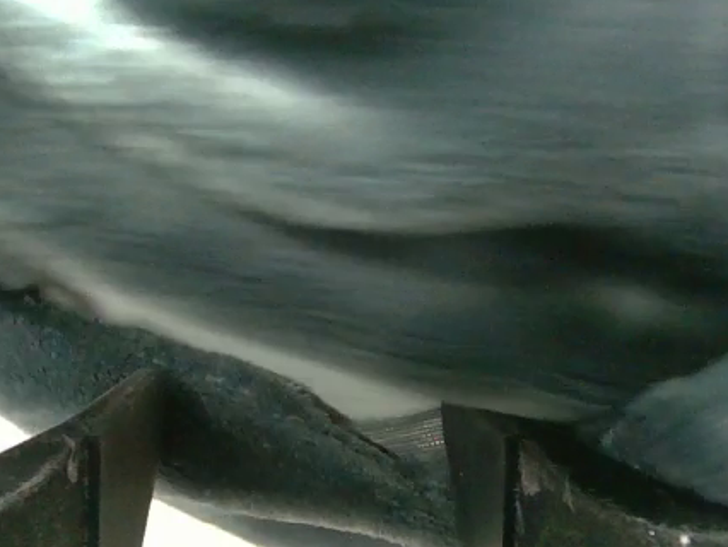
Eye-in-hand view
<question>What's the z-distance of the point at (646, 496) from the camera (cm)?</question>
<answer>8.1 cm</answer>
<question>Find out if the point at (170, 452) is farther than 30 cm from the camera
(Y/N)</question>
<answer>N</answer>
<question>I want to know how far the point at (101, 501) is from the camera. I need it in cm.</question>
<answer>10.1 cm</answer>
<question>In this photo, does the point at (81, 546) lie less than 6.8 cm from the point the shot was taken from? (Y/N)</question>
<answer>N</answer>
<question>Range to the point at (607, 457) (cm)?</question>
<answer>9.6 cm</answer>
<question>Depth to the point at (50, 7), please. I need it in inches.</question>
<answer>3.0 in</answer>
